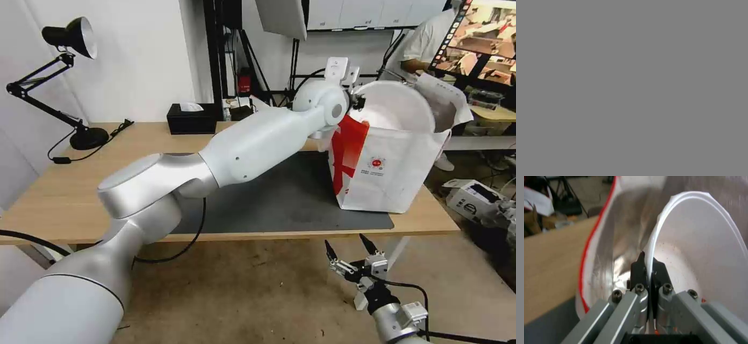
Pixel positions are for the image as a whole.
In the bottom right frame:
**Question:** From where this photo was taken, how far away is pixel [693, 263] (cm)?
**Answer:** 23.4 cm.

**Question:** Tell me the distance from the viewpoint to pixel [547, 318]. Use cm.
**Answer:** 30.9 cm.

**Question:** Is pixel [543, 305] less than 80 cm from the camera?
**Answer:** Yes.

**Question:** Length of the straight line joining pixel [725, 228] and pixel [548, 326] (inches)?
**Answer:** 17.4 in.

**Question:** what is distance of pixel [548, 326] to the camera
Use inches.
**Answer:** 11.8 in.

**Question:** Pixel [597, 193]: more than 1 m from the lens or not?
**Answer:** Yes.

